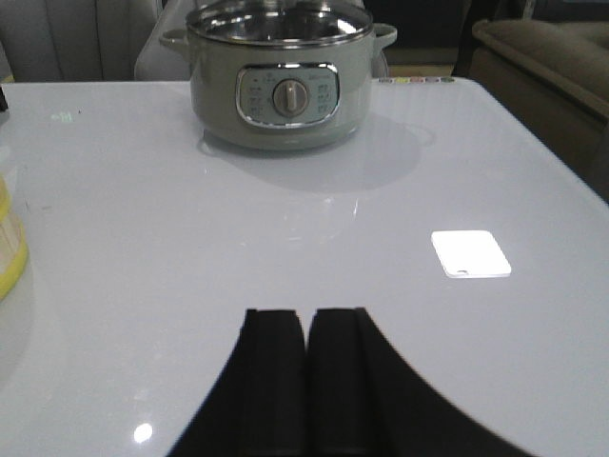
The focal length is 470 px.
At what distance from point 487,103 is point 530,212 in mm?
322

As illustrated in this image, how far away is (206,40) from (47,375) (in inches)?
14.96

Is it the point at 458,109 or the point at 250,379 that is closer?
the point at 250,379

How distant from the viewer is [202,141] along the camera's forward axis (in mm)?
638

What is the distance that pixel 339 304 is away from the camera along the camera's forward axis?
391mm

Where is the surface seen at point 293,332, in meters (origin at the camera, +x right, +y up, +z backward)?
(-0.002, -0.026, -0.106)

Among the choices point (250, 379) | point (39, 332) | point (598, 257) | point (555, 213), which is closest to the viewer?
point (250, 379)

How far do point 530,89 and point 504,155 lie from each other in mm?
834

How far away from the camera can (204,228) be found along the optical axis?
0.48 meters

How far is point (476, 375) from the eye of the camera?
33.4 centimetres

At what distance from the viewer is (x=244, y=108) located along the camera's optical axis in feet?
1.78

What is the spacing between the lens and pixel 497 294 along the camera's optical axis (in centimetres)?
40.1

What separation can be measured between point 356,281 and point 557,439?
182mm

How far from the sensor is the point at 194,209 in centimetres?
50.2

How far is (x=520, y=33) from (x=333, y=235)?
125.7cm

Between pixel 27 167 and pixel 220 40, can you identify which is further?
pixel 27 167

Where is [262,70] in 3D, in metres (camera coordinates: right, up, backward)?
(-0.043, 0.162, -0.520)

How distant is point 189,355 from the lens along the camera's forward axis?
345mm

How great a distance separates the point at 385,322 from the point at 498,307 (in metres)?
0.10

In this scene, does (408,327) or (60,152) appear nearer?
(408,327)

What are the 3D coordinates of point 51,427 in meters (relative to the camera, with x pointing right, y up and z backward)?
(-0.157, -0.133, -0.298)

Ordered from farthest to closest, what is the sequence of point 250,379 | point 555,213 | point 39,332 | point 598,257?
point 555,213, point 598,257, point 39,332, point 250,379

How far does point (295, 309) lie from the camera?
382 mm
